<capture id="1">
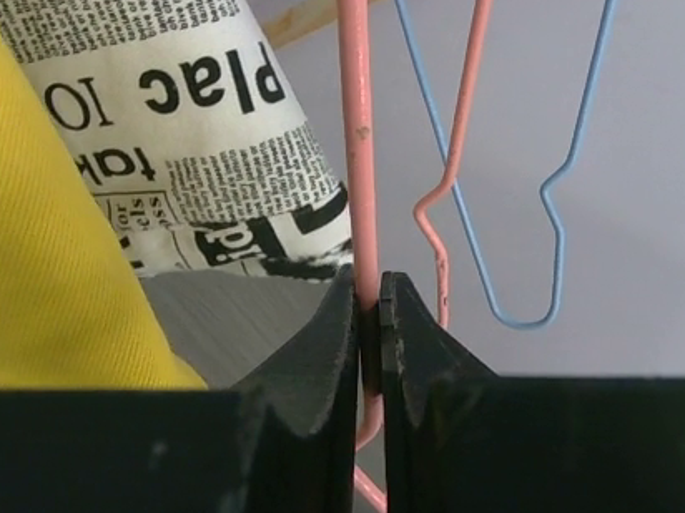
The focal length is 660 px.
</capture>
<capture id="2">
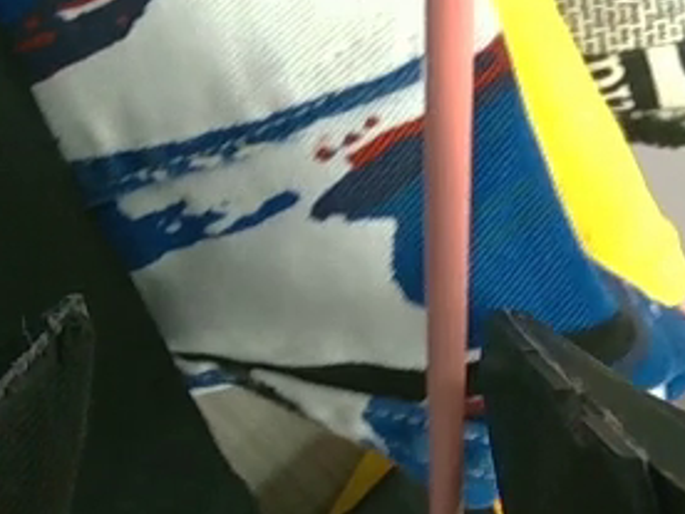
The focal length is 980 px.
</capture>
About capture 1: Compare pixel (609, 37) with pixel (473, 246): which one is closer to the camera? pixel (609, 37)
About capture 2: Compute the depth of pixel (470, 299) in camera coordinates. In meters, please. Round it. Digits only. 0.16
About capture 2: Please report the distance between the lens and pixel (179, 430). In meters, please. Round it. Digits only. 0.18
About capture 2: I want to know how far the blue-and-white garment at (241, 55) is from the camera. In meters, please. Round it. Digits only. 0.15
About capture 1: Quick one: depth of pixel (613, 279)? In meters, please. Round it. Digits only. 0.59
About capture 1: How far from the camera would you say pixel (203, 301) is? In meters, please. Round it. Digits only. 0.60
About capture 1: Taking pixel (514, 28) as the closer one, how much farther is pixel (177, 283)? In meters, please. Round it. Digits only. 0.11
